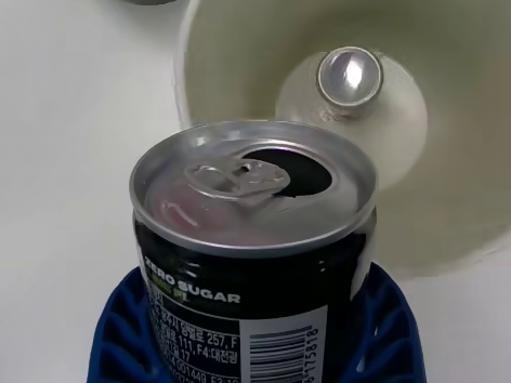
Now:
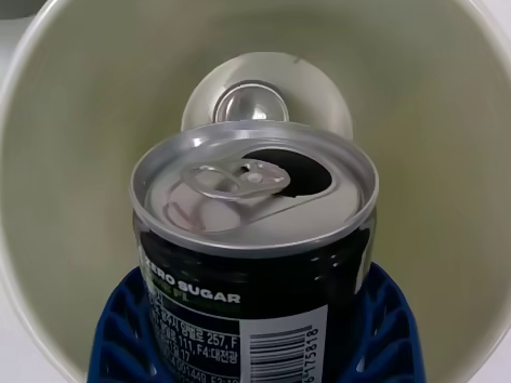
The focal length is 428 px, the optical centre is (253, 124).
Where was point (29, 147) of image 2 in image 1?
[204, 33]
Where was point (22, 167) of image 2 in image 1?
[198, 44]
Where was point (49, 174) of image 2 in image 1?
[208, 62]
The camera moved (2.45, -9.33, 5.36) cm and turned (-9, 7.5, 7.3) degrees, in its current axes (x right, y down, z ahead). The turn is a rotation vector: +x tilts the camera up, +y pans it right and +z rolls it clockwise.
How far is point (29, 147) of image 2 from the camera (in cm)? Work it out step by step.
In image 1: (204, 33)
Lens distortion: small
Without the rotation = (204, 33) rotated by (9, -7.5, -7.3) degrees = (126, -32)
Parallax in y = -32 - 147 = -179 px
Pixels from centre = -32 - 124 = -156 px
Depth = (focal length * move down - pixels from centre * move ahead) / parallax = (428 * (-9.33) - (-156) * 5.36) / (-179) = (-3993.24 - (-836.16)) / (-179) = -3157.08 / (-179) = 17.6 cm
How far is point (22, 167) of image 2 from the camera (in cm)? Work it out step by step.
In image 1: (198, 44)
Lens distortion: small
Without the rotation = (198, 44) rotated by (9, -7.5, -7.3) degrees = (121, -19)
Parallax in y = -19 - 167 = -186 px
Pixels from centre = -19 - 124 = -143 px
Depth = (focal length * move down - pixels from centre * move ahead) / parallax = (428 * (-9.33) - (-143) * 5.36) / (-186) = (-3993.24 - (-766.48)) / (-186) = -3226.76 / (-186) = 17.3 cm
